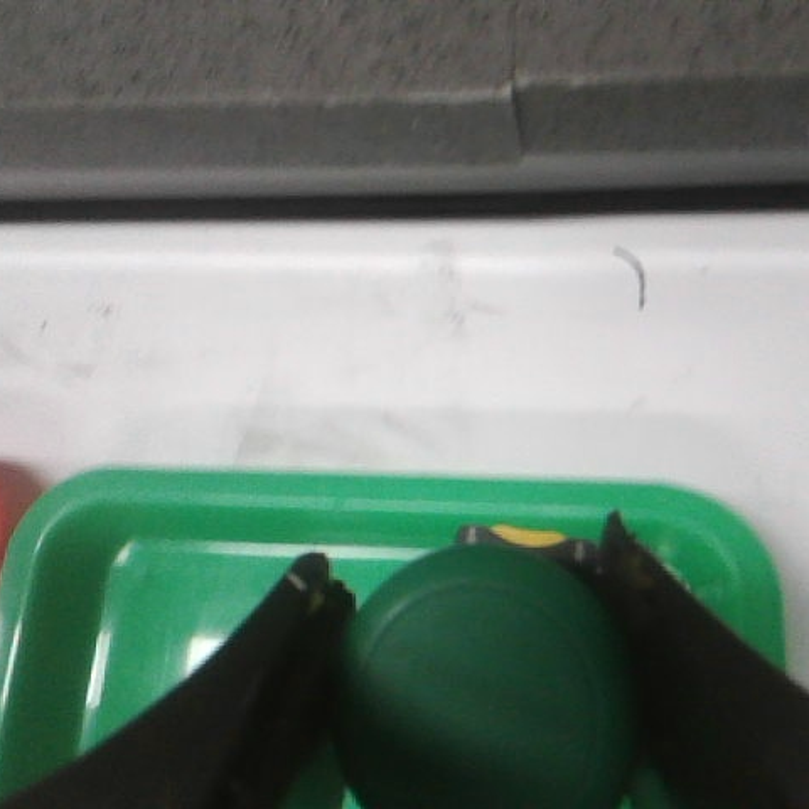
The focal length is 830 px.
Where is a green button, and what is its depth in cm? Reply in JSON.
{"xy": [486, 678], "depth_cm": 8.7}
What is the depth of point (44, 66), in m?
0.277
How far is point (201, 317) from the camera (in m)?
0.344
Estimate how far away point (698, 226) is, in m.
0.325
